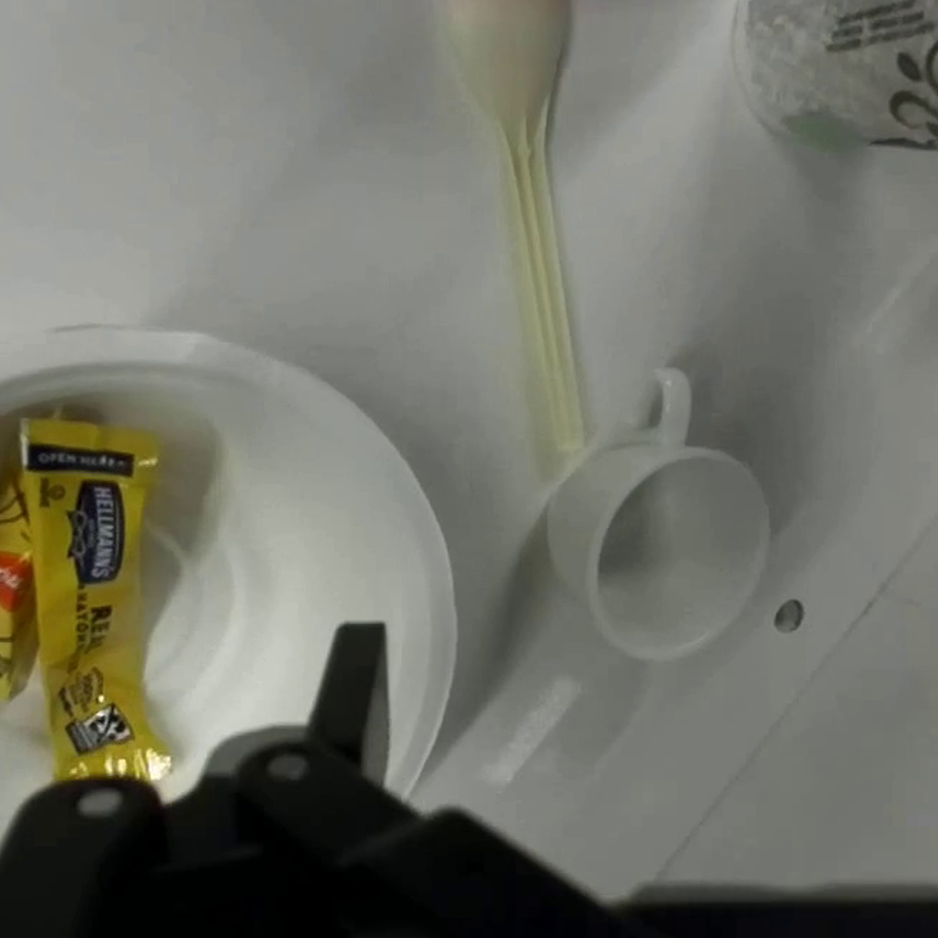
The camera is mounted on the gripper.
How about the small white mug at <664, 551>, does it exceed 90 mm across? Reply YES or NO. NO
Please report the distance between the lens and the small white mug at <664, 551>. 322 mm
Estimate how far the pale plastic utensil at <544, 273> lies from the small white mug at <664, 551> in the physical scene. 91 mm
